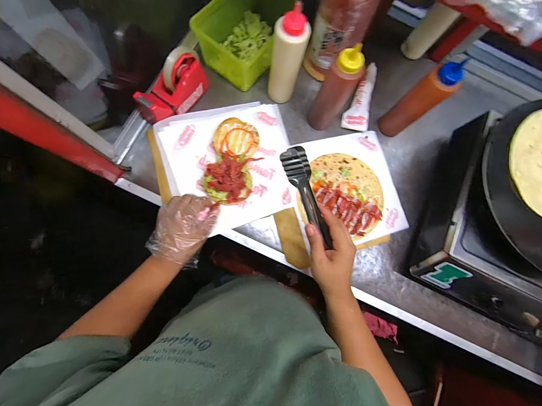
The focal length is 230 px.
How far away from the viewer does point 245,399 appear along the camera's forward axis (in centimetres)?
19.4

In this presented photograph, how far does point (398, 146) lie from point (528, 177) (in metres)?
0.240

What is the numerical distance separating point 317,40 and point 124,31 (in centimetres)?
39.1

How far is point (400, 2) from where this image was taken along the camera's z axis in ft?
1.814

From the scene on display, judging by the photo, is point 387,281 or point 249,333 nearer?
point 249,333

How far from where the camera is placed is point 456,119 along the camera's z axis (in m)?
0.631

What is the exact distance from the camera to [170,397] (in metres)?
0.183

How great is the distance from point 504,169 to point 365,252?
0.297 metres

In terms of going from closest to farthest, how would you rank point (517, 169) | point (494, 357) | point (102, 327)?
point (102, 327) → point (517, 169) → point (494, 357)

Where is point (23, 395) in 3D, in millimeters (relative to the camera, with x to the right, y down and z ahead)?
(-279, 217, 258)

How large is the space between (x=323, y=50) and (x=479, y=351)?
2.448ft

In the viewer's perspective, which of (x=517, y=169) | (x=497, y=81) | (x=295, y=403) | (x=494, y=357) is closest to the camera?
(x=295, y=403)

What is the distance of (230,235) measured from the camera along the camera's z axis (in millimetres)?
491

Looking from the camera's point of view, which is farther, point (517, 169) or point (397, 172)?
point (397, 172)

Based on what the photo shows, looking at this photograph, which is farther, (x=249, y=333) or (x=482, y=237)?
(x=482, y=237)

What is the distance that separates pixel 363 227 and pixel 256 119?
1.152ft

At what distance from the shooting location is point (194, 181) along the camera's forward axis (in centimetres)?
50.4

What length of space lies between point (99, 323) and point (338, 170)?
1.743 ft

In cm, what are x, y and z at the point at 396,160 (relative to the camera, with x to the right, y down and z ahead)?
(31.2, -10.7, 57.0)

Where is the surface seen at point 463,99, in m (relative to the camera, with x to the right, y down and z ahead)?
(0.531, -0.285, 0.634)

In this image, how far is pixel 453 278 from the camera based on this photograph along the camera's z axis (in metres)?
0.448

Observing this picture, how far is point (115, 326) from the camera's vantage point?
358 mm

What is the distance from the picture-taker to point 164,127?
499 mm
